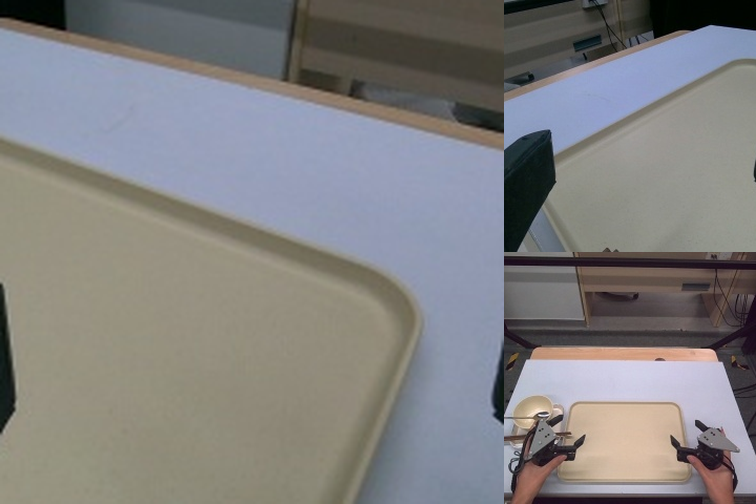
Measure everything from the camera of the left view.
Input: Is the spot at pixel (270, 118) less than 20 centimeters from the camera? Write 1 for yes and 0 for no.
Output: 0
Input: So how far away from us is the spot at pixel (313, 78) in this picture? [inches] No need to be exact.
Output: 64 inches
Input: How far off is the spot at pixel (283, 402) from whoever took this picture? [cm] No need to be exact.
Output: 19 centimeters
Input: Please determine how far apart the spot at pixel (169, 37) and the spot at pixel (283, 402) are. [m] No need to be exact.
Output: 1.56 meters
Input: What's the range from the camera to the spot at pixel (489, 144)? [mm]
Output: 458 millimeters
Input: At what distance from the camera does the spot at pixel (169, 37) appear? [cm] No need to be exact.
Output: 159 centimeters
